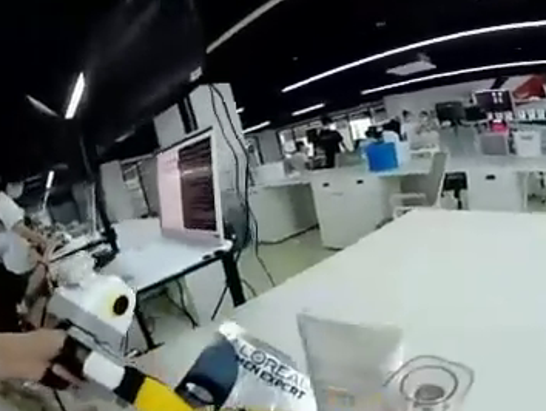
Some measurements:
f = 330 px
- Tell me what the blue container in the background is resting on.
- The blue container is on a white desk.
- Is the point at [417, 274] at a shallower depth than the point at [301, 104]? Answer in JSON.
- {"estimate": true}
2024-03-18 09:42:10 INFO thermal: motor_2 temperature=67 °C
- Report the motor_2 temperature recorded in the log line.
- The motor_2 temperature was recorded as 67 °C.
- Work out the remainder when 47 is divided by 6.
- The remainder is 5.
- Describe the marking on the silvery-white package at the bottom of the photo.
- Dark lettering reading "L'OREAL MEN EXPERT".
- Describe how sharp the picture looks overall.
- Somewhat blurry and low in detail.
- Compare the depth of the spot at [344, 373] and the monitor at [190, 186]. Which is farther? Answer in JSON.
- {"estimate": "monitor"}
